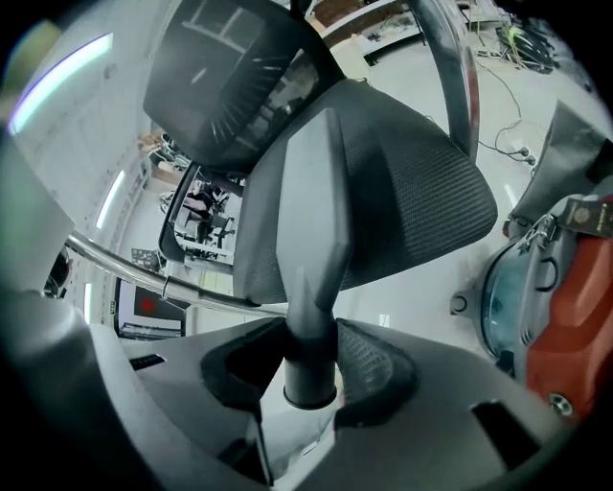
Operator: How do the spot at pixel x=420, y=144 and the spot at pixel x=286, y=128 compare, which is closer to the camera?
Robot: the spot at pixel x=420, y=144
Operator: From the camera's point of view, how much farther is the spot at pixel x=280, y=143 than the spot at pixel x=237, y=304 (millimeters)? Roughly is fine.
Robot: 72 mm
Operator: How far away from the viewer does the spot at pixel x=216, y=299 sit (millimeters)? Roughly is fine.
Robot: 252 mm
